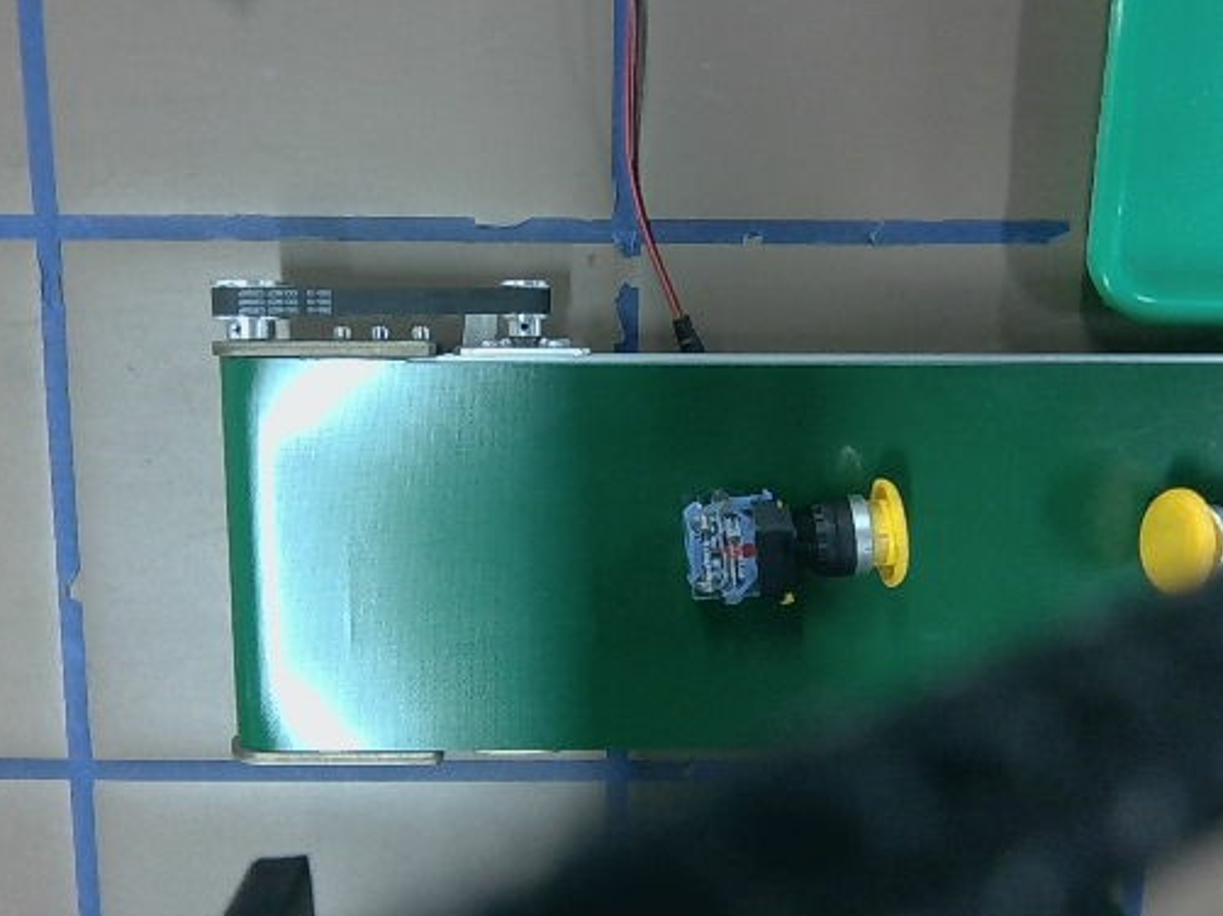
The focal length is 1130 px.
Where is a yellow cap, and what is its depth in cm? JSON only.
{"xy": [1177, 537], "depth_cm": 41.3}
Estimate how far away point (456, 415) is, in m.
0.410
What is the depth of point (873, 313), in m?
0.476
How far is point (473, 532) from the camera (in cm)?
41.7
